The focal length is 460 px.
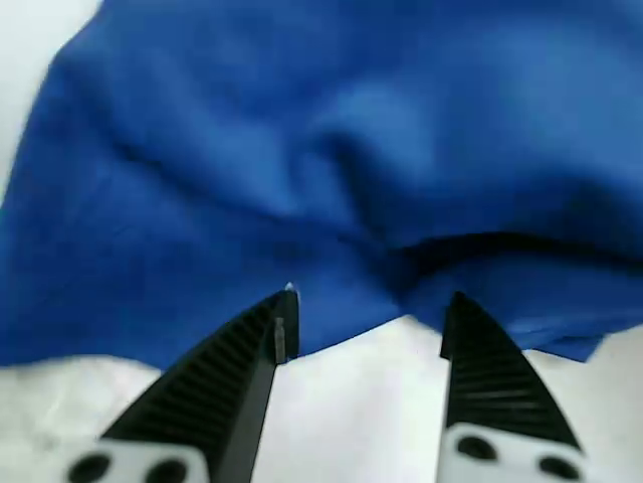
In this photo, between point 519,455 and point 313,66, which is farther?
point 313,66

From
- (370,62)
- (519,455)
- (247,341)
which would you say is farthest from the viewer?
(370,62)

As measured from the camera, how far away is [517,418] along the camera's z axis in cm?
8.3

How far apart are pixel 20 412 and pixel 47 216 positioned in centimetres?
8.7

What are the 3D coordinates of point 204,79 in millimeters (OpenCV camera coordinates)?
(-37, -54, 160)

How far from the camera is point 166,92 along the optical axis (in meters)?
0.16

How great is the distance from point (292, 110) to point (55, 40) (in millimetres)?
92

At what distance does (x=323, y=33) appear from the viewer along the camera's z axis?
0.505ft

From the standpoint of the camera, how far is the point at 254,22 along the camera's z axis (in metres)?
0.15

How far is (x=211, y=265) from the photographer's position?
0.602 ft

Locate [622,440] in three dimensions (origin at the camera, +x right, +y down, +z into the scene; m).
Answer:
(0.136, 0.089, 0.198)

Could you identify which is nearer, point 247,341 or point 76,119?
point 247,341

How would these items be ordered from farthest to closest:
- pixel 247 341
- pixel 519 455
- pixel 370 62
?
pixel 370 62
pixel 247 341
pixel 519 455

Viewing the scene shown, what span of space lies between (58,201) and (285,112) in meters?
0.10

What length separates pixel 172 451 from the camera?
75mm

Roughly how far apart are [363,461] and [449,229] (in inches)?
4.75

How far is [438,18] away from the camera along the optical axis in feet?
0.47

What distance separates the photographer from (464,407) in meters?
0.09

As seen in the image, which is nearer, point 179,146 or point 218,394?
point 218,394

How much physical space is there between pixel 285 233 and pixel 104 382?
0.11m

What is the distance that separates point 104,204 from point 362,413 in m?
0.14

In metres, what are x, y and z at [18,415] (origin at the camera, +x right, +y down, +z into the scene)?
(-0.126, 0.077, 0.197)

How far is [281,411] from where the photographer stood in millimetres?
206
